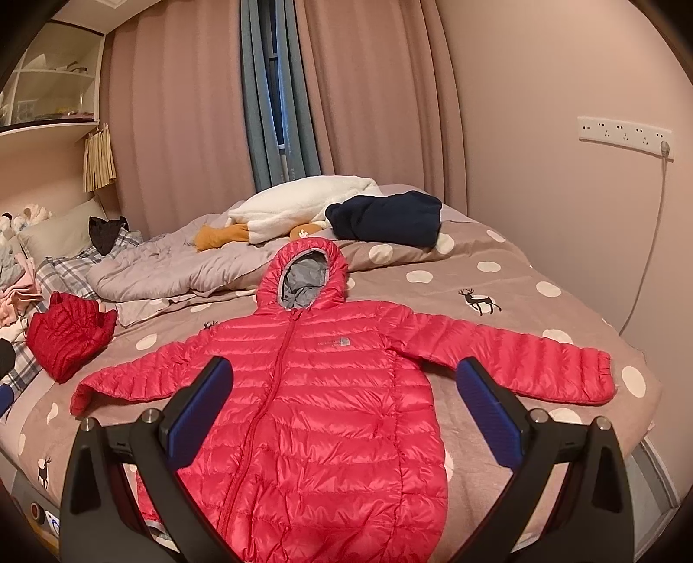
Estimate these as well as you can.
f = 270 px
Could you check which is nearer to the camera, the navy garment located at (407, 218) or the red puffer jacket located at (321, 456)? The red puffer jacket is closest.
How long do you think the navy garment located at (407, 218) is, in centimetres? I'd put the navy garment located at (407, 218) at 30.9 cm.
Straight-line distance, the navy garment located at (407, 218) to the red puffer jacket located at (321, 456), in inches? Straight line: 23.0 in.
